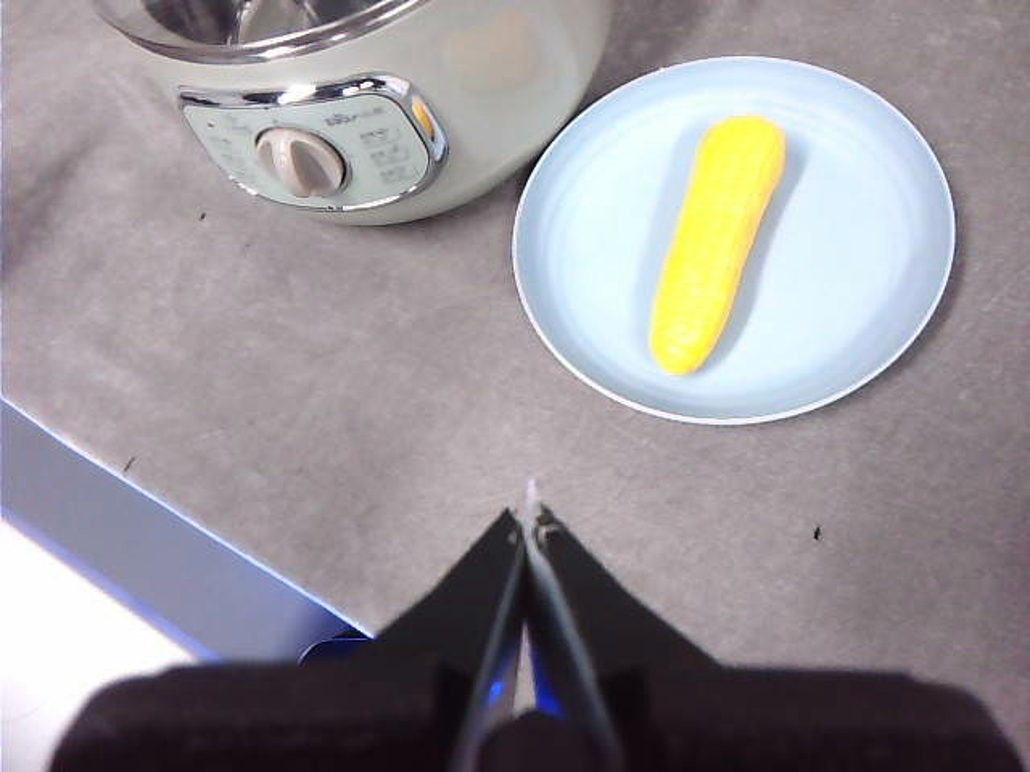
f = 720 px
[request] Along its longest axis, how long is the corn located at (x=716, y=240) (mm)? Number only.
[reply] 131
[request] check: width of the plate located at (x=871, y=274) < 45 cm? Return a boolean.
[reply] True
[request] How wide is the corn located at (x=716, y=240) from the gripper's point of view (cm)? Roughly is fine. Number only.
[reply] 4
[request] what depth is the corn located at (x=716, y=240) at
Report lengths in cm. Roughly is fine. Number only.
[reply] 33
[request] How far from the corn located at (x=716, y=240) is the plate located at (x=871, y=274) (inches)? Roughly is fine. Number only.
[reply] 3
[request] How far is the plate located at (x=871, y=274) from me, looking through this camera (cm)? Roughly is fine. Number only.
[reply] 34
